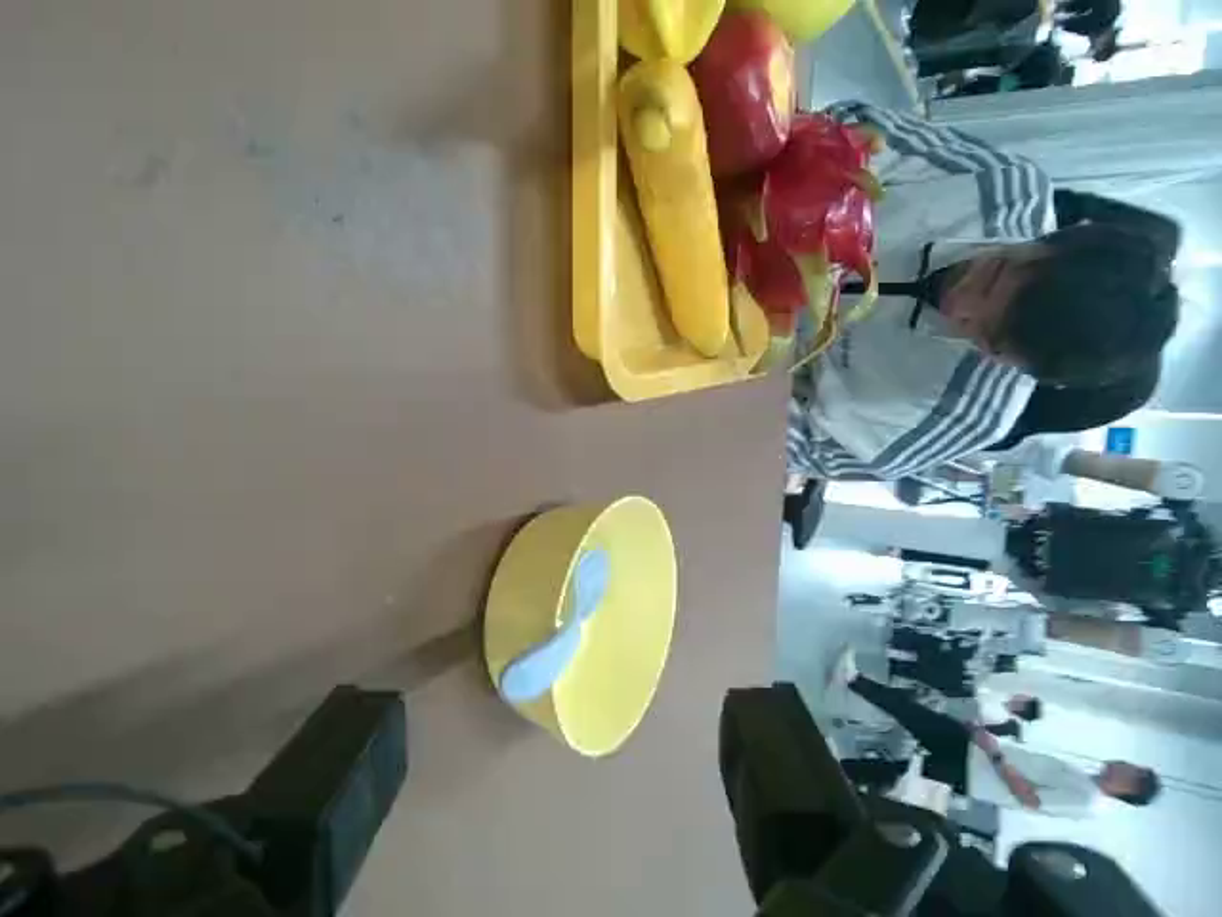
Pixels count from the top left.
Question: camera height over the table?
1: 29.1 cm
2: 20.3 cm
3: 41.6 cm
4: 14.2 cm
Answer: 2

